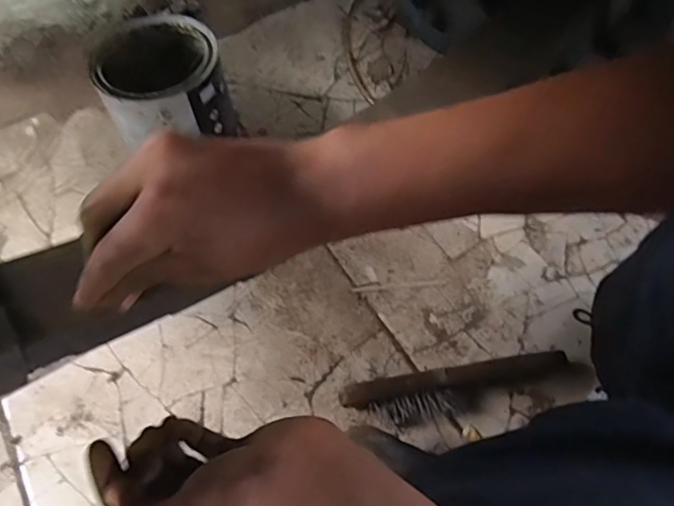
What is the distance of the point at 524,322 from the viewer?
1.905ft

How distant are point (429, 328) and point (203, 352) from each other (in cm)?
25.7

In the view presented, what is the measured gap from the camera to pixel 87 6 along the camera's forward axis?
2.745 ft

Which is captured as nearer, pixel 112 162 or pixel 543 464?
pixel 543 464

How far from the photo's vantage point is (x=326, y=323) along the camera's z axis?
0.594 meters

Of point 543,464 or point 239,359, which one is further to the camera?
point 239,359

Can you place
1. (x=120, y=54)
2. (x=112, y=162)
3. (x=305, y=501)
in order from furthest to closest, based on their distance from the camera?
(x=112, y=162) > (x=120, y=54) > (x=305, y=501)

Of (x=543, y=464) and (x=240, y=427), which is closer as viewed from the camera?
(x=543, y=464)

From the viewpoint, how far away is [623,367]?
1.565ft

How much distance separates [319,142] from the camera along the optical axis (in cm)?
27.0

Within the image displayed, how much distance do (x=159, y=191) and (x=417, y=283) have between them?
429 mm

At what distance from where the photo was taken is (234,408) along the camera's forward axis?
1.800 feet

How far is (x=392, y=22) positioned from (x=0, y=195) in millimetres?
632

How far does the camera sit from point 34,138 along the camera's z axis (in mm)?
716

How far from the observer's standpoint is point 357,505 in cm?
25.4

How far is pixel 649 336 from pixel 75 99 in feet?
2.616

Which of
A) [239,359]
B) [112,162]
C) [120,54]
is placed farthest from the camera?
[112,162]

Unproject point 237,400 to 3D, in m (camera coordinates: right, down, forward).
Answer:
(-0.107, 0.159, 0.554)

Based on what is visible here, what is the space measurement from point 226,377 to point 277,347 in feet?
0.208

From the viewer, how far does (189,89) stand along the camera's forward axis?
1.874ft

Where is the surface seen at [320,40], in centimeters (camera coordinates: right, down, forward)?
(-2.6, -33.9, 80.4)

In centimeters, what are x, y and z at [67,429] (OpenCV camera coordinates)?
(-28.1, 18.4, 53.4)

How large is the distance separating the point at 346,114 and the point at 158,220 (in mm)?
552
